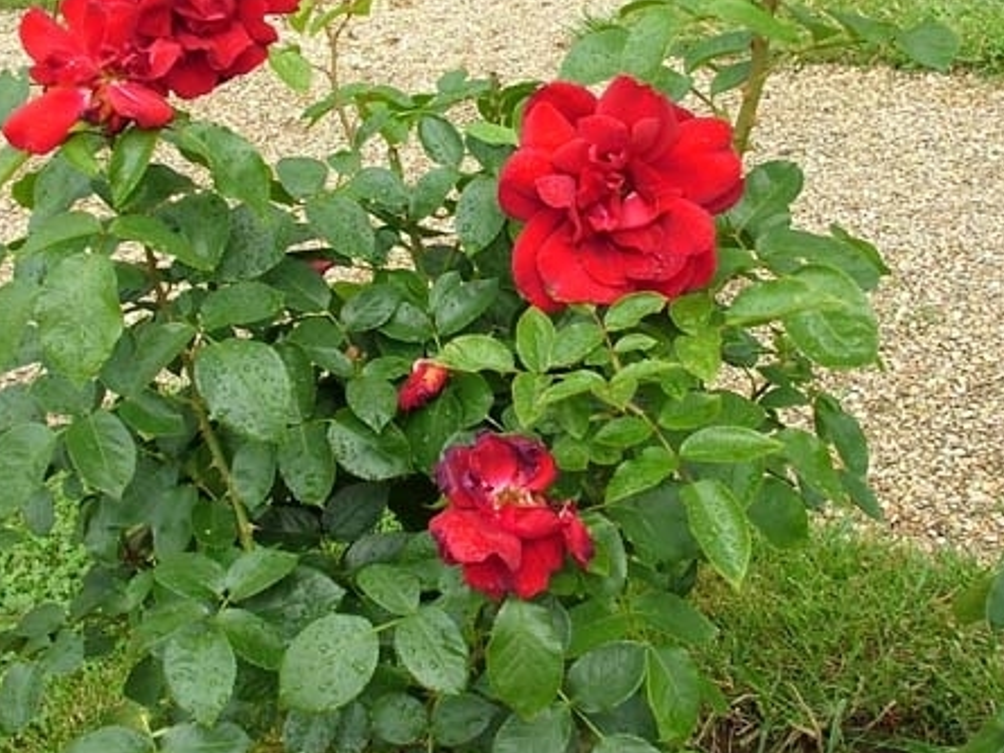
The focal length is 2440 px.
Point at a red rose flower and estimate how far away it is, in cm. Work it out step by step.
Position in the image: (617, 195)
Edges: (513, 249), (729, 138)
Apparent size = √((729 − 513)² + (249 − 138)²) = 243 px
True size ≈ 11.0 cm
Distance = focal length × true size ÷ apparent size = 2440 × 11.0 ÷ 243 = 110.5 cm
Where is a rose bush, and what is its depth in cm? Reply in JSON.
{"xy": [373, 461], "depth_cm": 122.5}
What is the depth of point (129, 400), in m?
1.213
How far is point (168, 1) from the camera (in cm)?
110.1
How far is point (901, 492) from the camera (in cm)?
199.6
